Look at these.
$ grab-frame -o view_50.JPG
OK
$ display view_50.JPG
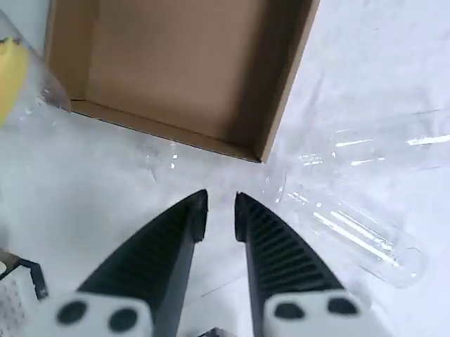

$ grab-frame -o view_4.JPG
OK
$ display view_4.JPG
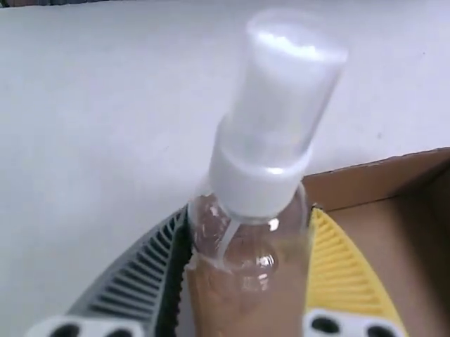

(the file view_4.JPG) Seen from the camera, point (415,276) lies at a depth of 19 centimetres.
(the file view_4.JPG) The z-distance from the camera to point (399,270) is 20 centimetres.
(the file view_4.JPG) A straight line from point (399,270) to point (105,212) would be 19 centimetres long.
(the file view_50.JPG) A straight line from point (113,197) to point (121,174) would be 2 centimetres long.
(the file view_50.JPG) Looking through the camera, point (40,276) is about 30 centimetres away.
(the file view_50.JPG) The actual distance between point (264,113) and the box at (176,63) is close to 9 centimetres.
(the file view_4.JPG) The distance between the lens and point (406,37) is 29 centimetres.
